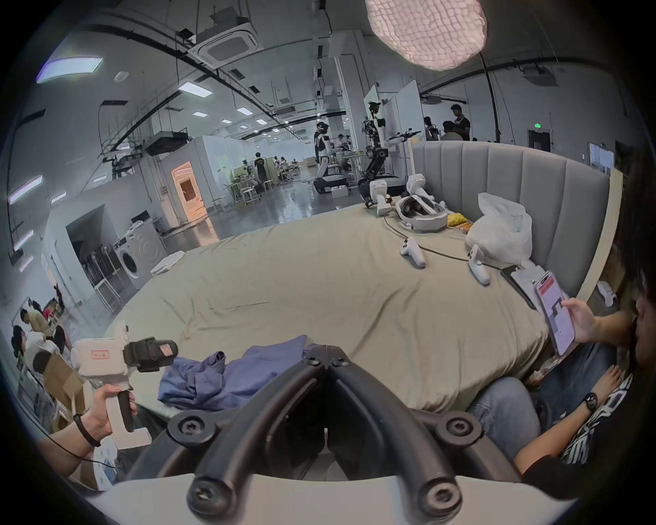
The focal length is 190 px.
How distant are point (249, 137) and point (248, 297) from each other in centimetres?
771.9

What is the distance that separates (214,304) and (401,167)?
3.973 meters

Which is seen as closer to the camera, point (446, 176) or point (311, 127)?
point (446, 176)

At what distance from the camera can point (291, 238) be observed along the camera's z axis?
946 mm

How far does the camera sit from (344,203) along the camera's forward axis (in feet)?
10.337

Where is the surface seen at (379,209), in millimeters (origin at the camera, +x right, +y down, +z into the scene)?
(262, -270, 942)

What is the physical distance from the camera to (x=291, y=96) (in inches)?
217.67

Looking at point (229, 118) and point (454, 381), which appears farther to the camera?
point (229, 118)

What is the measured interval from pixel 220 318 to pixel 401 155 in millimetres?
3895

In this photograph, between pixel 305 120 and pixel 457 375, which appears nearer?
pixel 457 375

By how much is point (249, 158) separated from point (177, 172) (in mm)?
2943

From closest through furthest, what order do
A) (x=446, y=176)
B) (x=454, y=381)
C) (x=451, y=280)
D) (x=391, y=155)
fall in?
1. (x=454, y=381)
2. (x=451, y=280)
3. (x=446, y=176)
4. (x=391, y=155)

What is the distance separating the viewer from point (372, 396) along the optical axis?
0.065 metres

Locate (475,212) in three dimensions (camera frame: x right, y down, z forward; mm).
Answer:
(621, -212, 648)

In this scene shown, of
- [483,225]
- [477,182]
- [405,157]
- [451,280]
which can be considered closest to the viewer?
[451,280]

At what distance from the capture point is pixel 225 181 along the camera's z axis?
6138 mm

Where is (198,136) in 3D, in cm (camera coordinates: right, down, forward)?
(-490.5, -478.0, 521.1)

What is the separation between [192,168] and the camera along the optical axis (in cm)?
537.0

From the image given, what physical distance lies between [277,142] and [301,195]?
3410 millimetres

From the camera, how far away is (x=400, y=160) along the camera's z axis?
3360 millimetres

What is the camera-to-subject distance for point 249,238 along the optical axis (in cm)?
110.2

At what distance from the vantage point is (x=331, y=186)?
3.875 m

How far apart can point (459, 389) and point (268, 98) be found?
343.74 inches
